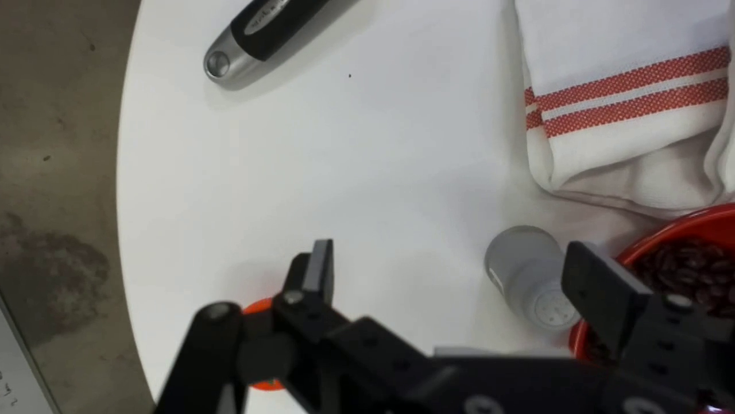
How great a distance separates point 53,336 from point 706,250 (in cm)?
164.8

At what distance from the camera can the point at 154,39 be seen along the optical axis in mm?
282

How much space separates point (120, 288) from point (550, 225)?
4.374ft

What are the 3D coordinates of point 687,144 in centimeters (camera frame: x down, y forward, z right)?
(-3.4, 22.3, 16.9)

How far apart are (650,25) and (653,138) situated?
5.6 centimetres

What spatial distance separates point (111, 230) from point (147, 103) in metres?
1.105

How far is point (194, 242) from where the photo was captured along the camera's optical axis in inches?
12.05

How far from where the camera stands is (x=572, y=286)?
0.155 meters

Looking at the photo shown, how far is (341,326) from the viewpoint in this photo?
3.95 inches

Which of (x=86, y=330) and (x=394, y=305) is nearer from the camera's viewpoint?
(x=394, y=305)

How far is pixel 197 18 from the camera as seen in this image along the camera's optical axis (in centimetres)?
27.4

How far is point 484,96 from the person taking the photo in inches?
10.11

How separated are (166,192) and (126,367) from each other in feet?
4.257

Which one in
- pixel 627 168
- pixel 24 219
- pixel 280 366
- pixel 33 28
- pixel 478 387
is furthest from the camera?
pixel 24 219

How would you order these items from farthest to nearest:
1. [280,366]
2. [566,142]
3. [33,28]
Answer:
1. [33,28]
2. [566,142]
3. [280,366]

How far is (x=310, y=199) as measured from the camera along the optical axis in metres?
0.286

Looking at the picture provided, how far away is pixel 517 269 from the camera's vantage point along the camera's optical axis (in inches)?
8.81

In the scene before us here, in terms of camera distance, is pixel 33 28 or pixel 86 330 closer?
pixel 33 28

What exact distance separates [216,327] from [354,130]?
191 millimetres

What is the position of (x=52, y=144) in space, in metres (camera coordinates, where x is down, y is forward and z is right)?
(-0.178, 1.176, -0.878)

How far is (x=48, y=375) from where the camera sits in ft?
4.462

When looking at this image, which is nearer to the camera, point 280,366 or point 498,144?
point 280,366

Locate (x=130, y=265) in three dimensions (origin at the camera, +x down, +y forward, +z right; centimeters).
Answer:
(4.3, 32.0, -17.9)
